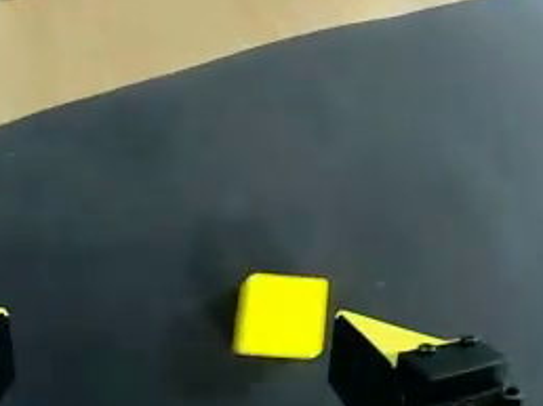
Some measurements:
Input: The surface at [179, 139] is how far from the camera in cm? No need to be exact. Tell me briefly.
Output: 21 cm or so.
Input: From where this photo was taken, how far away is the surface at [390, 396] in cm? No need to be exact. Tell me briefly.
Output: Roughly 9 cm from the viewpoint.
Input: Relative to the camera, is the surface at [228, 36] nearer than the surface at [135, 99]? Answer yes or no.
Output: no
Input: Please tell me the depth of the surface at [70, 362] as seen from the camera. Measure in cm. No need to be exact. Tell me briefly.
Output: About 17 cm from the camera.
